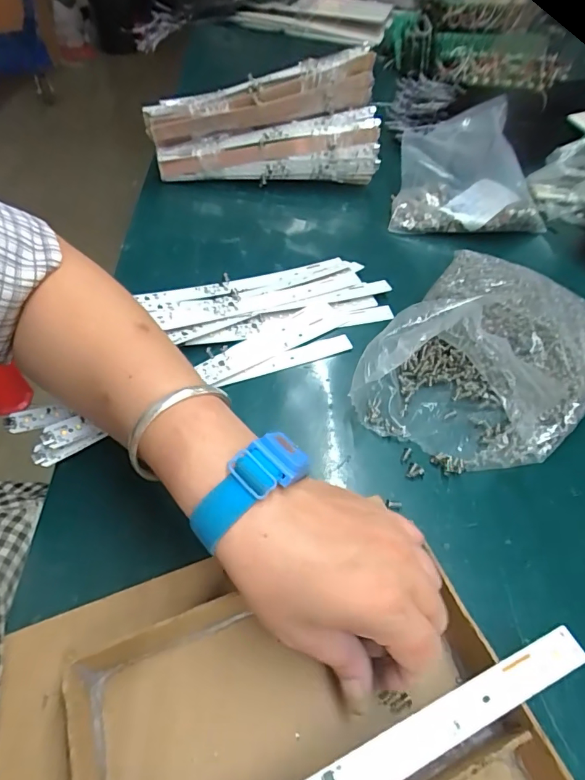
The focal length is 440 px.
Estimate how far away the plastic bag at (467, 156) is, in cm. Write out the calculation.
Endpoints: (388, 227), (546, 228)
Real span ≈ 20.7 cm
Span in the image = sqrt((546 - 388)^2 + (228 - 227)^2) = 158 px
Depth = focal length * real span / span in the image = 440 * 20.7 / 158 = 57.6 cm
